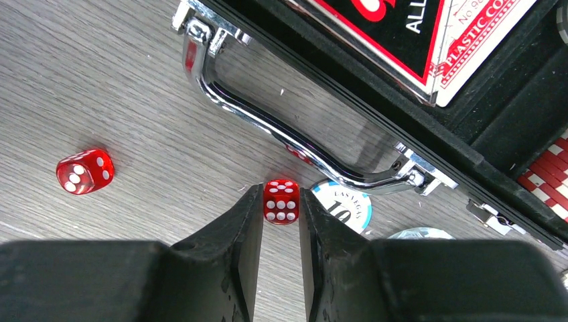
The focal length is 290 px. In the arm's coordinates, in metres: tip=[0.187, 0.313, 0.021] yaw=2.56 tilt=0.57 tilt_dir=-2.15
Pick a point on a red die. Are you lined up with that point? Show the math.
Red die: pixel (86, 169)
Going straight down, the gripper lands at: (279, 194)
Gap right in the image ≈ -0.092 m
Gap up in the image ≈ 0.016 m
Image right, in the arm's axes = (cos(yaw), sin(yaw)) = (cos(2.56), sin(2.56)) = (-0.836, 0.549)
Image up, in the arm's axes = (-sin(yaw), cos(yaw)) = (-0.549, -0.836)
Move = gap right × image right + gap up × image up = -0.092 × (-0.836, 0.549) + 0.016 × (-0.549, -0.836) = (0.068, -0.064) m
New position = tip + move = (0.187, 0.313) + (0.068, -0.064) = (0.255, 0.249) m
Length of the move = √(0.068² + (-0.064)²) = 0.093 m
Lined up (within 0.02 m)? 0.093 ≥ 0.02, so no
